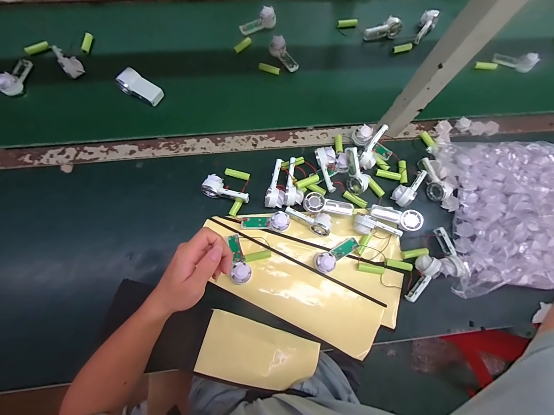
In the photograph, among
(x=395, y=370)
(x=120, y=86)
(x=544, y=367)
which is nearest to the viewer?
(x=544, y=367)

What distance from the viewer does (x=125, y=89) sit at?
0.528 metres

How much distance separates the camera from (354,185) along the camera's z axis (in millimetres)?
493

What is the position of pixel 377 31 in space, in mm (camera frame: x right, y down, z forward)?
(251, -438, 606)

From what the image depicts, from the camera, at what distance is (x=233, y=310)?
0.458m

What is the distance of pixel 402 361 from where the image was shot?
1.050m

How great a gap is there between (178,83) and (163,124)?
0.100 meters

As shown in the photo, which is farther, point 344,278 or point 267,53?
point 267,53

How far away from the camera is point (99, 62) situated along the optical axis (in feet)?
1.868

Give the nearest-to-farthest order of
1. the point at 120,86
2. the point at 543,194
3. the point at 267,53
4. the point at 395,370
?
the point at 543,194
the point at 120,86
the point at 267,53
the point at 395,370

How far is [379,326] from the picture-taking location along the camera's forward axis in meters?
0.442

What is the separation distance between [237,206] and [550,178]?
0.572 meters

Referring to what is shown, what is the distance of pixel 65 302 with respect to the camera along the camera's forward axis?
43.1 cm

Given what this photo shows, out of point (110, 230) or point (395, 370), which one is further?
point (395, 370)

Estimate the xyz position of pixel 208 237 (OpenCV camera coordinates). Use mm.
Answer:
(-89, 39, 318)

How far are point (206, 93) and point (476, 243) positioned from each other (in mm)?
669

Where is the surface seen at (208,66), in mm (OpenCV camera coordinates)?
(-162, -333, 574)

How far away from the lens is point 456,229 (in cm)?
48.6

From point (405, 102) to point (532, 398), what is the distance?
42.3cm

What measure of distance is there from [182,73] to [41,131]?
1.162 ft

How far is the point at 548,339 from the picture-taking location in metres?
0.212

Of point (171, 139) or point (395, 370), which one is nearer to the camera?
point (171, 139)

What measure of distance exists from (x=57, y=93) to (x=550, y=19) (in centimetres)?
125.6
